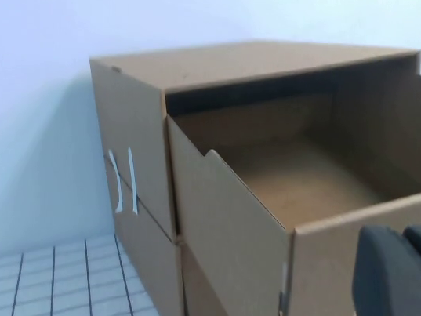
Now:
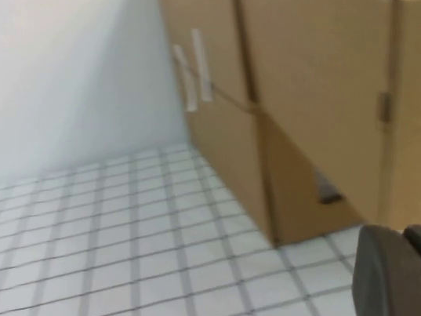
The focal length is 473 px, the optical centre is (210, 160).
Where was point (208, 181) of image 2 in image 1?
[130, 284]
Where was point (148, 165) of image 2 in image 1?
[72, 260]
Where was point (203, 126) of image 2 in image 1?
[130, 230]
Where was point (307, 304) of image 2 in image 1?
out of view
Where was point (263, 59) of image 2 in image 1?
[188, 206]
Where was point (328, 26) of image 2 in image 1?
[241, 218]
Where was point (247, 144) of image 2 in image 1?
[170, 268]
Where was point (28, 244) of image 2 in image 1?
out of view
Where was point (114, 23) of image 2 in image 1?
[49, 122]
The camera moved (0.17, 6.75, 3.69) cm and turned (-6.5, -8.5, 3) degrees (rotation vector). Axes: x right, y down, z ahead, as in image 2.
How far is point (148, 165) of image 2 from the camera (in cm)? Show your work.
Match in image 1: (72, 260)
Lens distortion: small
Without the rotation = (72, 260) rotated by (6.5, 8.5, -3) degrees = (151, 208)
Shift in y = 208 - 165 = 43 px
Pixels from centre = 208 - 160 = 48 px
Depth = (focal length * move down - pixels from centre * move ahead) / shift = (473 * 6.75 - 48 * 3.69) / 43 = (3192.75 - 177.12) / 43 = 3015.63 / 43 = 70.1 cm
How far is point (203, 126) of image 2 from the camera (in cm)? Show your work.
Match in image 1: (130, 230)
Lens distortion: small
Without the rotation = (130, 230) rotated by (6.5, 8.5, -3) degrees = (204, 177)
Shift in y = 177 - 126 = 51 px
Pixels from centre = 177 - 160 = 17 px
Depth = (focal length * move down - pixels from centre * move ahead) / shift = (473 * 6.75 - 17 * 3.69) / 51 = (3192.75 - 62.73) / 51 = 3130.02 / 51 = 61.4 cm
